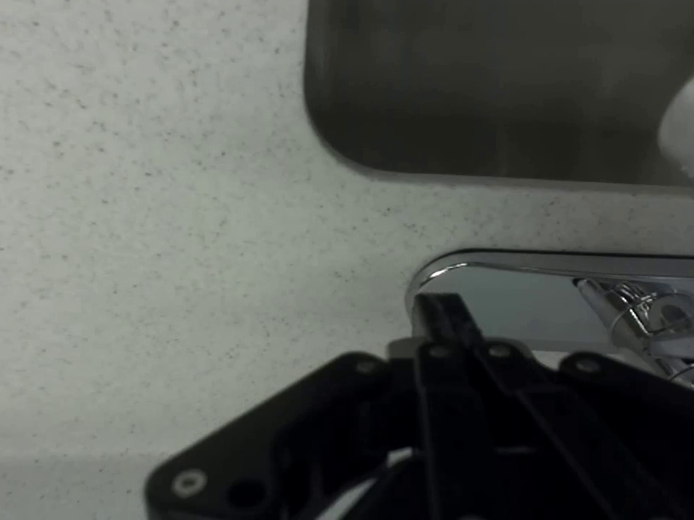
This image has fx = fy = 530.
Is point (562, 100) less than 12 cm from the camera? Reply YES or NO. NO
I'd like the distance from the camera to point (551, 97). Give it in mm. 226 mm
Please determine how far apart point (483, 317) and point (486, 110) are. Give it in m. 0.113 m
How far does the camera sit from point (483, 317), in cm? 28.6 cm
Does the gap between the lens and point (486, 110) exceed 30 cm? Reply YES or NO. NO
